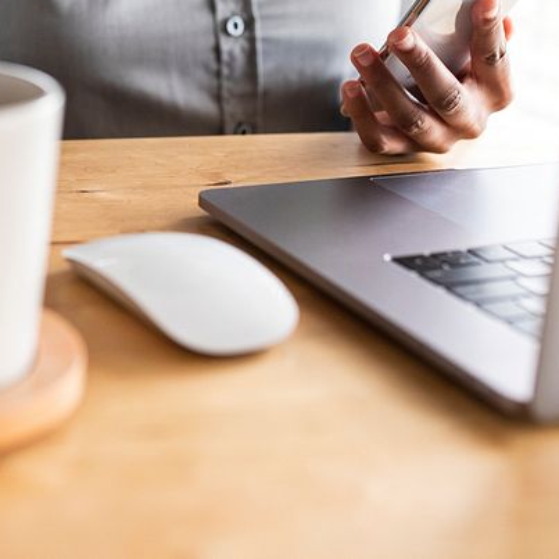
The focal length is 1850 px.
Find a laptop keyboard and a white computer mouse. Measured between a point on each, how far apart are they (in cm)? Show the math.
Laptop keyboard: at (494, 279), depth ≈ 76.7 cm
White computer mouse: at (190, 290), depth ≈ 72.7 cm
Difference across the image ≈ 12.6 cm
Depth difference = 76.7 − 72.7 = 4.0 cm
Straight-line distance = √(difference across the image² + depth difference²) = √(12.6² + 4.0²) = 13.2 cm
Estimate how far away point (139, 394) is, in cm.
67.1
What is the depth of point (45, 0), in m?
1.223
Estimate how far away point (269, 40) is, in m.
1.279
